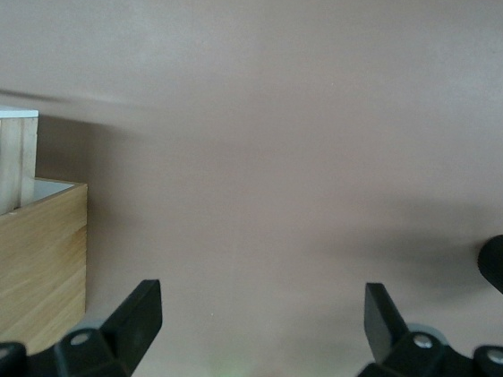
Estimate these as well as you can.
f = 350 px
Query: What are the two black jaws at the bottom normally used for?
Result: They are used to grasp and hold objects.
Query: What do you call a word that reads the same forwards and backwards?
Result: A palindrome
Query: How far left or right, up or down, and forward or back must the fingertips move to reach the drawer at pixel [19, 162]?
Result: That's 33.8 centimetres left, 2.8 centimetres up and 29.1 centimetres forward.
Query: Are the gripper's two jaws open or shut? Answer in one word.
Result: Open
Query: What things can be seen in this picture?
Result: Wooden furniture, black gripper jaws, a rounded black object
